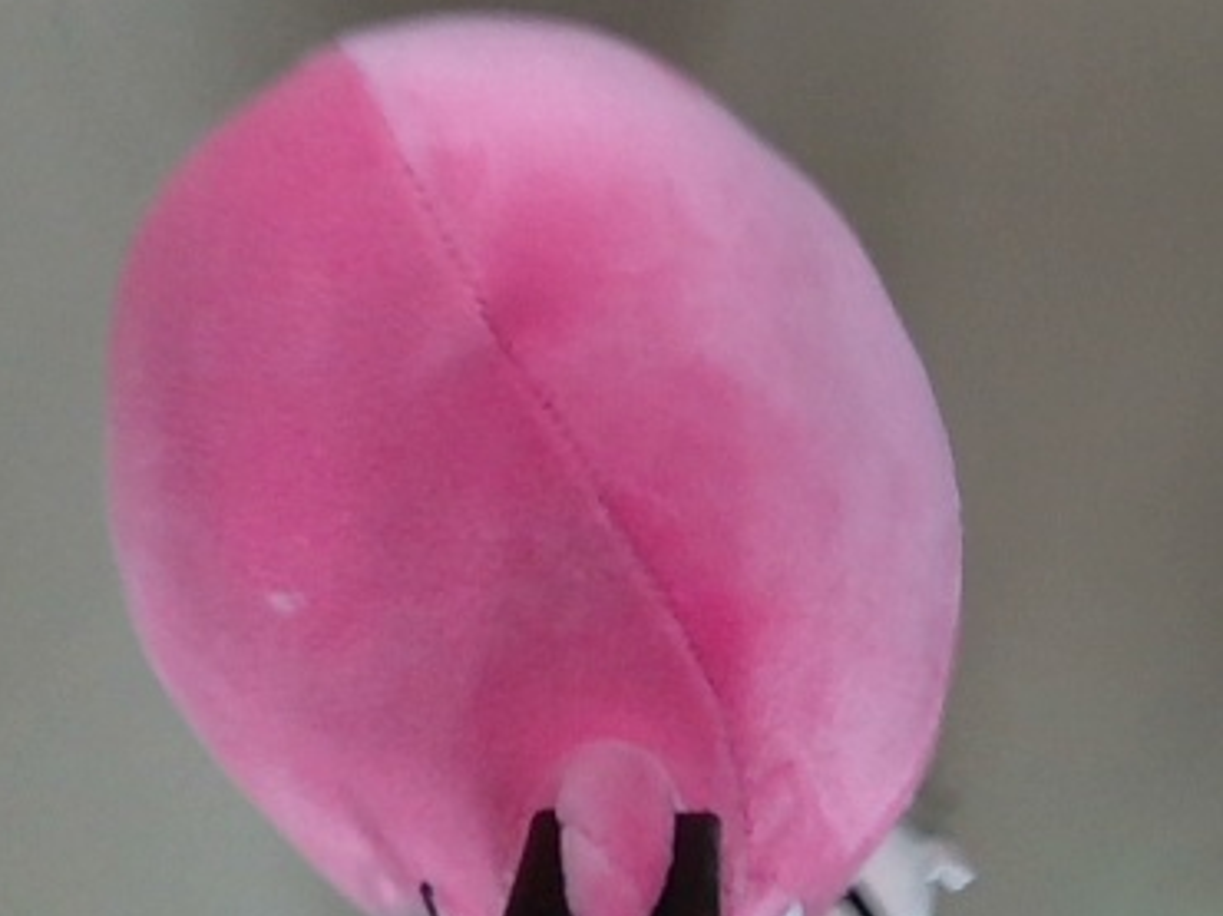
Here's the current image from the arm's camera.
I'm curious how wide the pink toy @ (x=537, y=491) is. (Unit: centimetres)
10.7
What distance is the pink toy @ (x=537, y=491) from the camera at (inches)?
6.5
